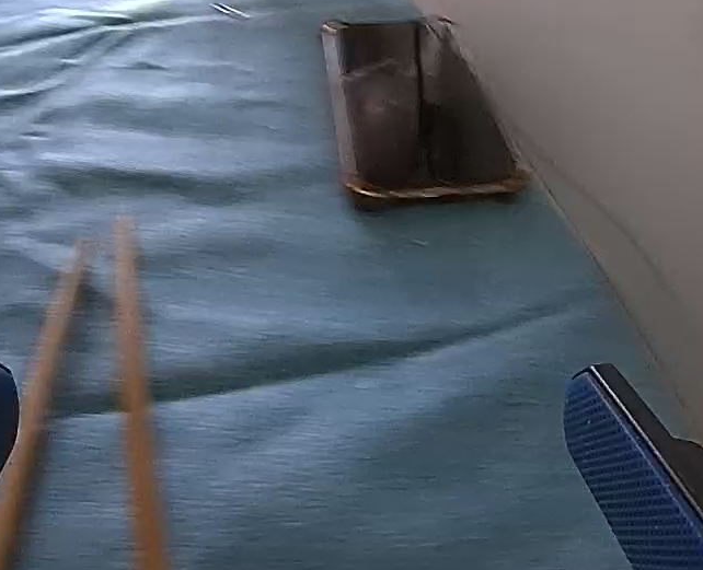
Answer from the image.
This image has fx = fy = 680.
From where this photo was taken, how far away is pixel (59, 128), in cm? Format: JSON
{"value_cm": 31.0}

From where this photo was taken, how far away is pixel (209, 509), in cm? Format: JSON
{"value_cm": 18.3}

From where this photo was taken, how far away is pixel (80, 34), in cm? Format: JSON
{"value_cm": 37.9}

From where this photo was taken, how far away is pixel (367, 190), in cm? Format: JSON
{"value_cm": 27.5}

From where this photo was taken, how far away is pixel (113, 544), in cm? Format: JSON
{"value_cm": 17.2}

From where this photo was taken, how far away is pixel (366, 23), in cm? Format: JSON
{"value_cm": 38.0}

